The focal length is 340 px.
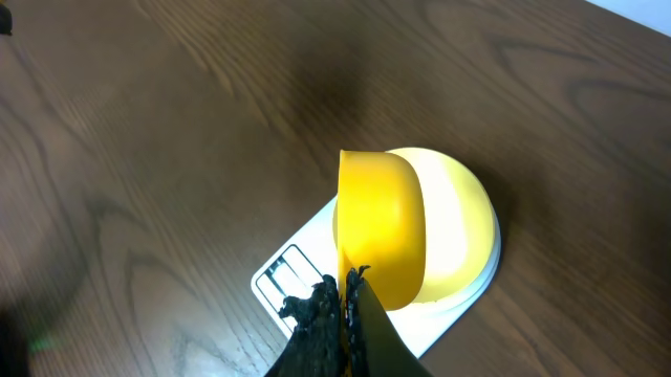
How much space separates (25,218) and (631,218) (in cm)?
67.3

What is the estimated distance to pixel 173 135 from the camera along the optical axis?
43.0cm

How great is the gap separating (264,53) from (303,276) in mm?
296

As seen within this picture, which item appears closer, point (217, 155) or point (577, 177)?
point (577, 177)

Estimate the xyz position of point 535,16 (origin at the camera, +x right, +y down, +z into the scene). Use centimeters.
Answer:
(23.4, -19.6, 38.8)

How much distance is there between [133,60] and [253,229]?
0.332 metres

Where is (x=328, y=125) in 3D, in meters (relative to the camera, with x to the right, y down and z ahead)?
(-0.004, -0.071, 0.391)

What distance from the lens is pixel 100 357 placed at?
0.351 m

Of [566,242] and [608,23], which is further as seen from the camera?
[608,23]

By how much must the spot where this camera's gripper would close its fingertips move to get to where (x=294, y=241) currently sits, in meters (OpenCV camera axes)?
(-0.037, 0.018, 0.236)

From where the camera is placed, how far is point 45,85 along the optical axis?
1.671 ft

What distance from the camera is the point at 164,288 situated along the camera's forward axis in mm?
363

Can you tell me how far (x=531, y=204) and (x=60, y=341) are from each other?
509mm

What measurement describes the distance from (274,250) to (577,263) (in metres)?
0.282

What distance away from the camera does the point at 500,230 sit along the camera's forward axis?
31.7 cm

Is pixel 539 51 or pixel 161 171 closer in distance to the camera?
pixel 539 51

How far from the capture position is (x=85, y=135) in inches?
18.08

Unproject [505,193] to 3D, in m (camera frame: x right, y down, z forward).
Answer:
(0.168, 0.006, 0.328)

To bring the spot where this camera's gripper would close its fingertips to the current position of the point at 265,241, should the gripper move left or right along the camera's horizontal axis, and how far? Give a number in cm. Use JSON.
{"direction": "left", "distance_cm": 7.0}

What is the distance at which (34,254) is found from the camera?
0.410 metres

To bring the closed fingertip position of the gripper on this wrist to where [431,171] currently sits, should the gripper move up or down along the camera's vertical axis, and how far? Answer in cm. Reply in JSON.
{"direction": "up", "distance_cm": 4.7}

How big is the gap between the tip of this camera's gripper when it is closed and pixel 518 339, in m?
0.265

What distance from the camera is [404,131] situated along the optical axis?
371 millimetres

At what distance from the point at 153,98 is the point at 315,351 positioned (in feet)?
1.587

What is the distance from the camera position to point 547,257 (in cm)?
30.2

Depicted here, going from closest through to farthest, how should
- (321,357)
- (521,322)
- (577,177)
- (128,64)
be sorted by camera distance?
(321,357) → (521,322) → (577,177) → (128,64)

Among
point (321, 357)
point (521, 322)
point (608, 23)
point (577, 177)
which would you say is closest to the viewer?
point (321, 357)
